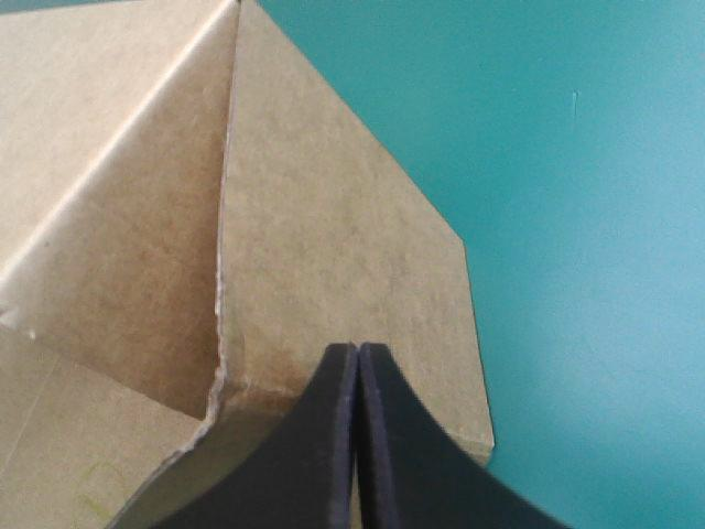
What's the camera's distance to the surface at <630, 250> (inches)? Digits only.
9.7
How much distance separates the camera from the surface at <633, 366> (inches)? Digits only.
9.1
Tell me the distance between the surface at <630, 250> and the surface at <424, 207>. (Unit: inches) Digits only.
3.8
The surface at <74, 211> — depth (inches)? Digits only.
3.9
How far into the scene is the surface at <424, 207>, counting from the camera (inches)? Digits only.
9.5
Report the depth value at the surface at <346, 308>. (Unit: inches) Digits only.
5.9
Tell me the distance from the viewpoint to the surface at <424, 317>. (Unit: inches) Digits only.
8.0
